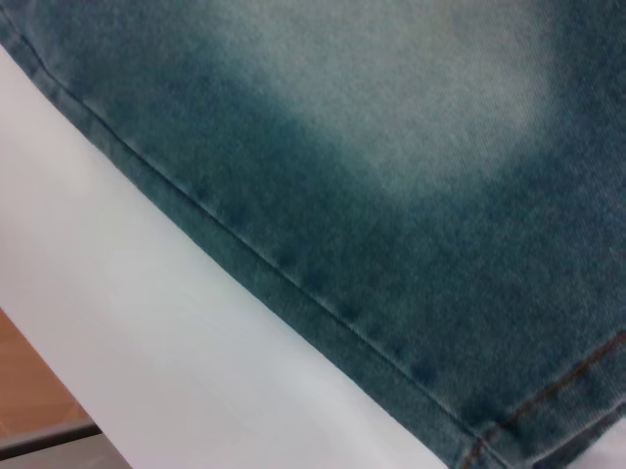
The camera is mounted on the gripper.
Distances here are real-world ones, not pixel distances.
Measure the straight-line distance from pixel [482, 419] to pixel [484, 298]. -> About 1.6 inches.
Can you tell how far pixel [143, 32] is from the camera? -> About 11.0 inches.
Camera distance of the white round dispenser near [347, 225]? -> No white round dispenser in this image.
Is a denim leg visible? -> Yes.
